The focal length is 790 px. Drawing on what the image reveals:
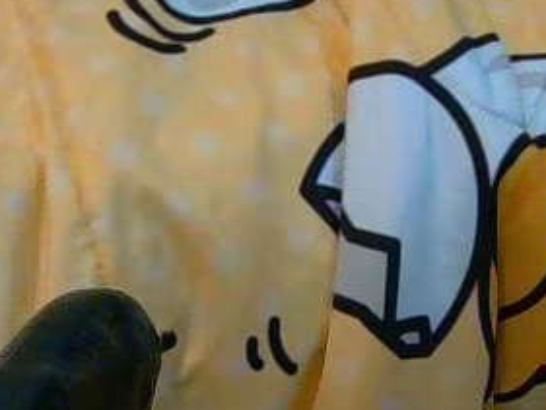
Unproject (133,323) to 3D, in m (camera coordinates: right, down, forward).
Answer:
(-0.017, 0.015, 0.099)

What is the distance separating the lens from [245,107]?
312mm

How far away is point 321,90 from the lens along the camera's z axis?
0.325 metres

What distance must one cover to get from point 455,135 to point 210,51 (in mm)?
106

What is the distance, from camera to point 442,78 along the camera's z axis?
0.314 metres

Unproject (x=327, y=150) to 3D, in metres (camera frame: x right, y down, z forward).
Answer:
(0.022, -0.021, 0.317)

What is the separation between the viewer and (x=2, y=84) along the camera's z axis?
0.322 m

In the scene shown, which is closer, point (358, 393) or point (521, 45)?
point (358, 393)

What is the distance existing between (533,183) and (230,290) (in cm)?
12.7

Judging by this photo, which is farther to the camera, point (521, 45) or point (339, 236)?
point (521, 45)

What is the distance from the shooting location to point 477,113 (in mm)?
311

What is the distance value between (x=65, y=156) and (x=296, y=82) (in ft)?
0.308

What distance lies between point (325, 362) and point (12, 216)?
5.02 inches

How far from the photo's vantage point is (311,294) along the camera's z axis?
304mm

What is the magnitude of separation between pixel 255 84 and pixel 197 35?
41mm

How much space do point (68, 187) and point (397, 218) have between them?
0.122 meters

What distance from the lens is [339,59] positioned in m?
0.335

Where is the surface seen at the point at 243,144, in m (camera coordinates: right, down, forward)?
(-0.011, -0.022, 0.307)

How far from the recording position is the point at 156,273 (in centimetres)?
29.3

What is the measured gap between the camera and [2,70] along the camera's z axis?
32.6 centimetres
